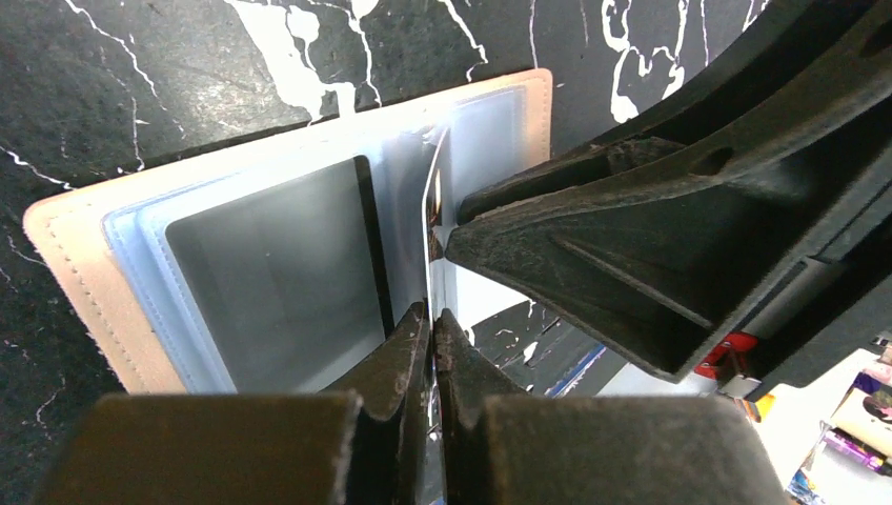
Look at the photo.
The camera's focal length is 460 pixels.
Q: Estimate the left/right move needed to align the gripper with the grey card @ x=274, y=284. In cm, please.
A: 5 to the left
